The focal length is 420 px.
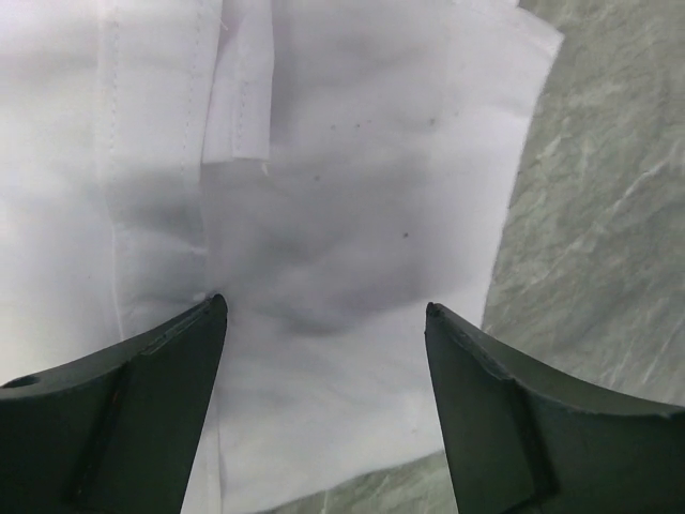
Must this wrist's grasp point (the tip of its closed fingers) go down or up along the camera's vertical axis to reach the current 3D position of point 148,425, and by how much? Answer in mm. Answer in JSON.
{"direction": "down", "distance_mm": 19}

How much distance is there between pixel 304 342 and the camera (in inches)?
6.67

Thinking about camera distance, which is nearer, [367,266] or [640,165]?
[367,266]

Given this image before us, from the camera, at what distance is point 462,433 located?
0.106 meters

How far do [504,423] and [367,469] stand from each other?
15.6cm

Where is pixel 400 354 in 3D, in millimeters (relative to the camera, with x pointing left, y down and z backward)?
(-28, 45, -198)

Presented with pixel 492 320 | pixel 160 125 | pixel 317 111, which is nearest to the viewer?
pixel 160 125

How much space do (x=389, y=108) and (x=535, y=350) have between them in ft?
0.604

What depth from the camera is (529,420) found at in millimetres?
69

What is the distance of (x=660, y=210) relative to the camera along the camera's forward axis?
27.0cm

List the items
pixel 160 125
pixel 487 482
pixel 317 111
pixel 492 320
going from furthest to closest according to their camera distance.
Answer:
pixel 492 320 > pixel 317 111 > pixel 160 125 > pixel 487 482

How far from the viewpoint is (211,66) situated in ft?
0.416

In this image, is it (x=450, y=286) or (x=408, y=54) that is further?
(x=450, y=286)

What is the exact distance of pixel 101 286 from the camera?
13.3 centimetres

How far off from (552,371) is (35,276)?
0.148 metres

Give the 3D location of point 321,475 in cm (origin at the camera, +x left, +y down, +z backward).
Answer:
(0.9, 10.2, -19.6)

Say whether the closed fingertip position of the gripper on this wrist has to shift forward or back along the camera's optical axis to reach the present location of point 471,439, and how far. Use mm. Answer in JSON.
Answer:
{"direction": "back", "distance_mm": 50}

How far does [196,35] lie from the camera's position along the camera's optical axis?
0.127 metres

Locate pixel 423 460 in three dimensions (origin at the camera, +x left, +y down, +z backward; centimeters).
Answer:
(-5.0, 12.1, -25.1)

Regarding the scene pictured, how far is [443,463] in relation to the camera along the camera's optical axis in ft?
0.853

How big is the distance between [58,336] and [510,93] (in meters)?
0.204

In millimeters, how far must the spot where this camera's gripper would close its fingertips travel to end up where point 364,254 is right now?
32

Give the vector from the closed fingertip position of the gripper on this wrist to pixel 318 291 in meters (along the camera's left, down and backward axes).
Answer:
(0.003, -0.005, -0.015)

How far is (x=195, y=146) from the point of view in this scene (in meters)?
0.131

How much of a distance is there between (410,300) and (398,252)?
0.026 metres

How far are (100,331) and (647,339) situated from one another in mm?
363

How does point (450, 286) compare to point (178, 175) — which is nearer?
point (178, 175)
